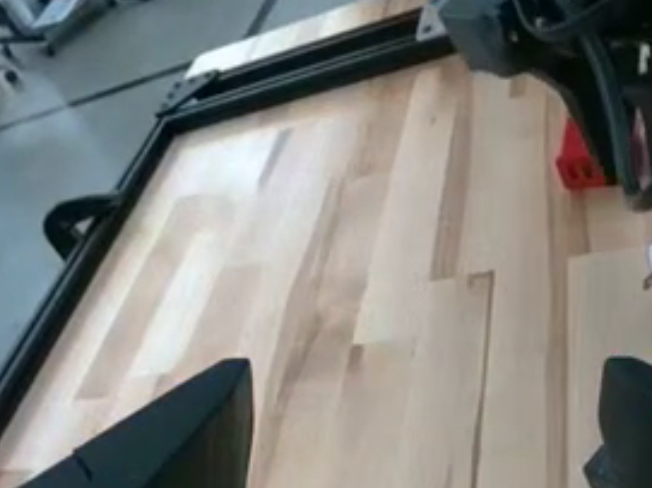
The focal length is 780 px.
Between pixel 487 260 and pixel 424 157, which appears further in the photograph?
pixel 424 157

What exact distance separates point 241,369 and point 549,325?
34.5 cm

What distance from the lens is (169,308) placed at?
59.5cm

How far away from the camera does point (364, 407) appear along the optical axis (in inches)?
17.12

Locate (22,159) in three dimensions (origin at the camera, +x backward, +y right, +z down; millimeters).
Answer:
(-3678, -1401, -390)

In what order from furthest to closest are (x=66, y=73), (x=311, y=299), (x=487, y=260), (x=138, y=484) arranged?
(x=66, y=73)
(x=311, y=299)
(x=487, y=260)
(x=138, y=484)

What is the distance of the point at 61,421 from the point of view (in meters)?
0.550

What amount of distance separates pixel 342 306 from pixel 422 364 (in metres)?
0.084

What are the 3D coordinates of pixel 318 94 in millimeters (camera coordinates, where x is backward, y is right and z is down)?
(-746, -6, -142)

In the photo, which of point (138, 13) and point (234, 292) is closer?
point (234, 292)

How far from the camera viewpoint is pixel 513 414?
0.388m

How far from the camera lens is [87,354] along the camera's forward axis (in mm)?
596

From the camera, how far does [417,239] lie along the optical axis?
522 mm

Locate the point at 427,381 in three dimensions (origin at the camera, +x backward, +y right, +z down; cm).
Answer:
(-43.0, 5.6, 7.6)

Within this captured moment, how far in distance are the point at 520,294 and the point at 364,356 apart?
3.89 inches

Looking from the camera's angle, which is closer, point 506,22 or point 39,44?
point 506,22

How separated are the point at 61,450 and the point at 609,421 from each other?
49.1 cm

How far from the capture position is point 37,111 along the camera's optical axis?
4069 mm

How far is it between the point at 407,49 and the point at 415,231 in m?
0.241

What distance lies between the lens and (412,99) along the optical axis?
662mm

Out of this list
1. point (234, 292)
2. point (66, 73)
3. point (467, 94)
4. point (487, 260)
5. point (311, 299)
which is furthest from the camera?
point (66, 73)

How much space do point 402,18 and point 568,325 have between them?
0.428 m

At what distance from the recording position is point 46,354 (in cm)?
62.1
